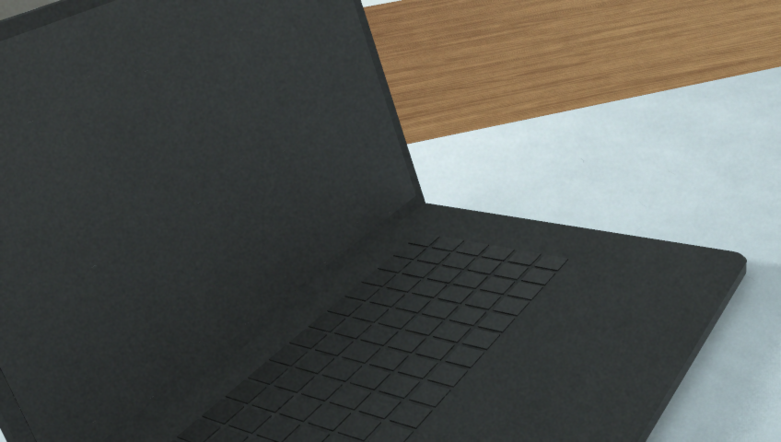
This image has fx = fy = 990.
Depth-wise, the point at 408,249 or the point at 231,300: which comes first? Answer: Between the point at 408,249 and the point at 231,300, the one more in the foreground is the point at 231,300.
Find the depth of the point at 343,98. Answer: From the viewpoint of this photo, the point at 343,98 is 66.9 cm away.
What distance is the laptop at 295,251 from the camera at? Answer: From where the picture was taken, the laptop at 295,251 is about 62.4 cm away.
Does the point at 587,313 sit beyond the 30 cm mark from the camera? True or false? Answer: true
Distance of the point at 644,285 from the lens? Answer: The point at 644,285 has a depth from the camera of 59.3 cm.
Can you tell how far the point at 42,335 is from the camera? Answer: The point at 42,335 is at a depth of 48.1 cm.
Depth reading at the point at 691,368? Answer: The point at 691,368 appears at a camera distance of 53.3 cm.
